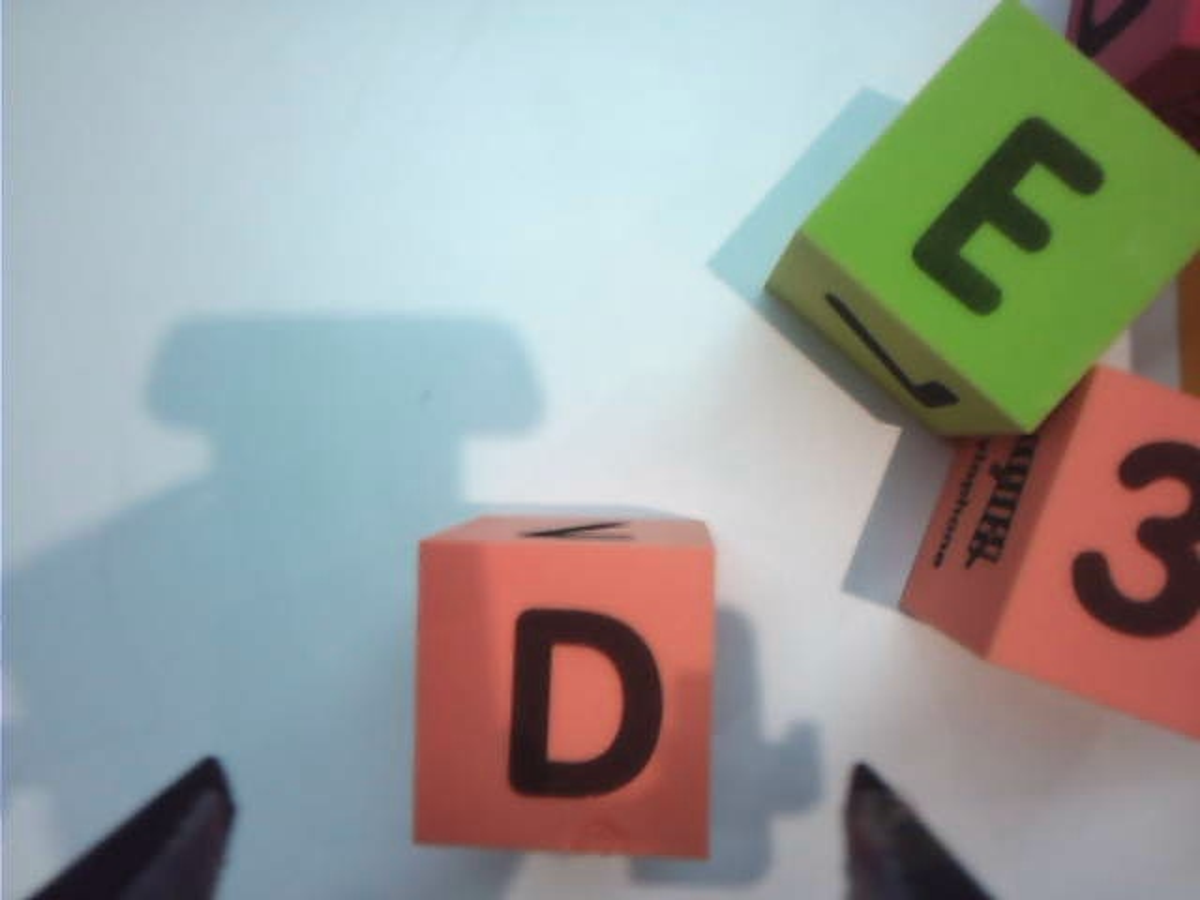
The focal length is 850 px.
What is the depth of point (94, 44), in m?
0.197
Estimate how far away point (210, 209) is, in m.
0.196
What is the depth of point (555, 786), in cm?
14.0
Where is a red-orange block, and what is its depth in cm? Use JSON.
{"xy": [1056, 563], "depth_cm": 13.7}
